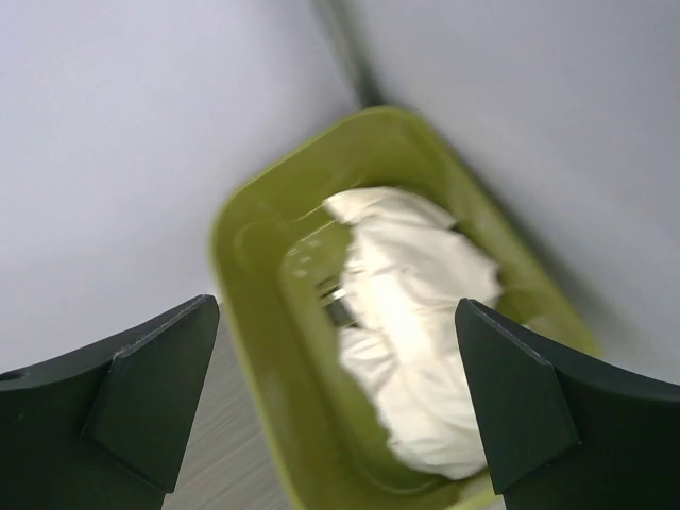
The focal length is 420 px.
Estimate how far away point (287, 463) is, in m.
0.360
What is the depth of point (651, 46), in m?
0.149
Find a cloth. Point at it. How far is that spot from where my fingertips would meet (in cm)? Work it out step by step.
Where the fingertips would meet: pixel (333, 304), depth ≈ 14.9 cm
Cloth: pixel (409, 271), depth ≈ 46.8 cm
Forward = object depth − fingertip depth = 46.8 − 14.9 = 31.9 cm
Right of the fingertips ≈ 7.9 cm
Down from the fingertips ≈ 0.1 cm
Distance = √(forward² + right² + down²) = √(31.9² + 7.9² + 0.1²) = 32.9 cm
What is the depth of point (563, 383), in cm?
7.8
